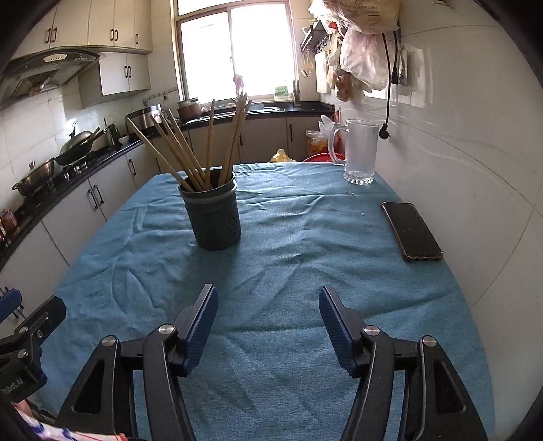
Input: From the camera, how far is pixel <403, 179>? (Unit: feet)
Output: roughly 1.8 feet
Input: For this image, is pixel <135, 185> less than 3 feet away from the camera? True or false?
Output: false
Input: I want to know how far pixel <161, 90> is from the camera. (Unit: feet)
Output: roughly 5.1 feet
